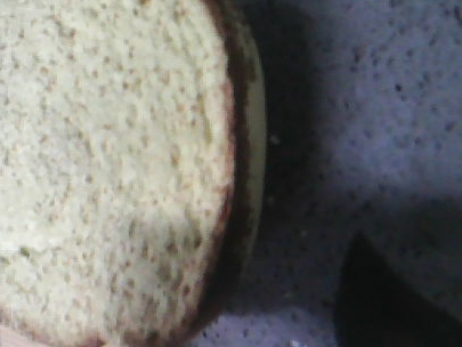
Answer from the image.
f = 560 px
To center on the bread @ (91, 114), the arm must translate left.
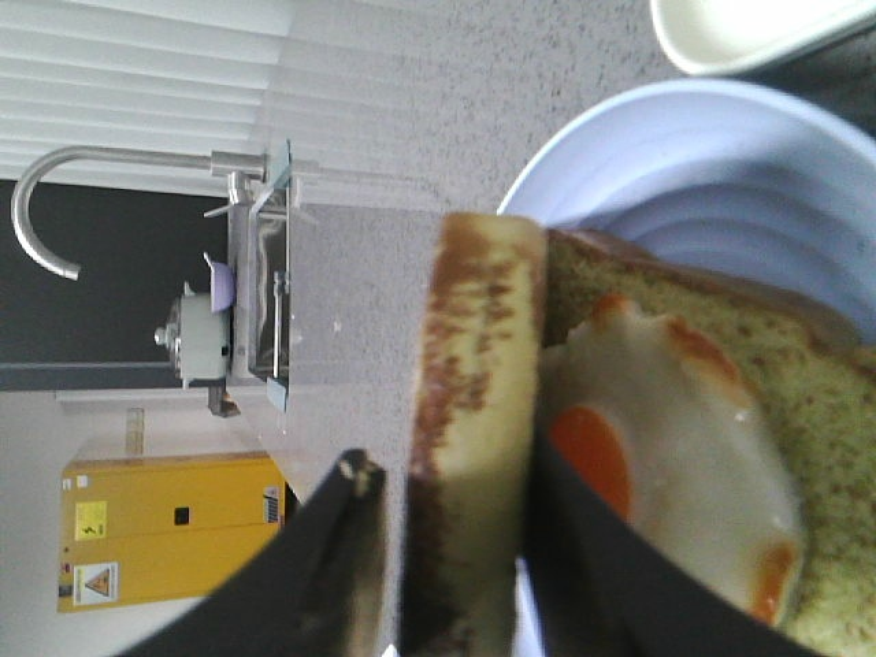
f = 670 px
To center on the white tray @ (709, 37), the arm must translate right.
